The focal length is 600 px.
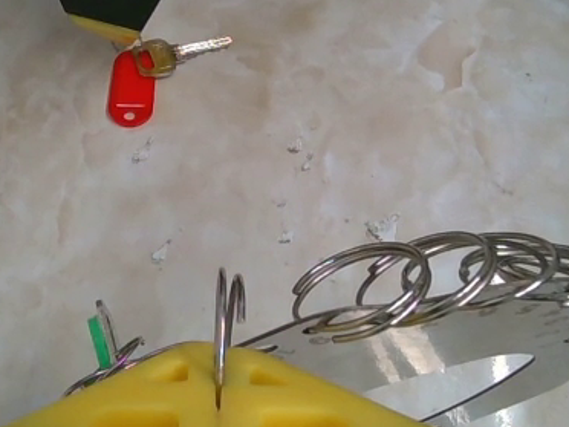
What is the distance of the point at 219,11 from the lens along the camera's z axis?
324mm

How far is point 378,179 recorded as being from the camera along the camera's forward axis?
11.09 inches

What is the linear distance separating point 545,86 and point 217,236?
18.4 cm

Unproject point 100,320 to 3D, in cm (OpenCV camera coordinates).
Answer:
(-7.5, 4.3, 24.1)

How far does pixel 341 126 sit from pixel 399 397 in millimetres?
125

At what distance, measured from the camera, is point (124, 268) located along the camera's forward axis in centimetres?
25.2

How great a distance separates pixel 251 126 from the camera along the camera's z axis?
0.952ft

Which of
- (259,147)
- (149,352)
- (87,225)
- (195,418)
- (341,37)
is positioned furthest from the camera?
(341,37)

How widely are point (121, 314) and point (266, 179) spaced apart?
0.09m

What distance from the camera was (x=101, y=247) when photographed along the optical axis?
25.5 cm

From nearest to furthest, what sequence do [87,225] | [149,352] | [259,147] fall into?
[149,352], [87,225], [259,147]

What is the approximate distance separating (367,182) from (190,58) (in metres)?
0.11

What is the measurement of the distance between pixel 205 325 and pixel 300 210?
6.6 centimetres

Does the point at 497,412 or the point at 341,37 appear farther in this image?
the point at 341,37

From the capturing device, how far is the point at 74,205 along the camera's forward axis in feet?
0.86

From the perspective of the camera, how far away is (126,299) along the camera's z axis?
0.25 meters

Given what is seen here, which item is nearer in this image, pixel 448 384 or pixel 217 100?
pixel 448 384

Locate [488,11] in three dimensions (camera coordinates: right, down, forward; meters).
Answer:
(0.112, -0.112, 0.337)

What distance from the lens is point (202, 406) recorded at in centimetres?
7.4

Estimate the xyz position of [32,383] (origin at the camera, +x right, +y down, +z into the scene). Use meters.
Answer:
(-0.097, 0.065, 0.228)

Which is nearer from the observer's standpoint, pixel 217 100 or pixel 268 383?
pixel 268 383

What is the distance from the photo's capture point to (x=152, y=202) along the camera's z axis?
0.27 meters

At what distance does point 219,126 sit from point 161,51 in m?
0.05
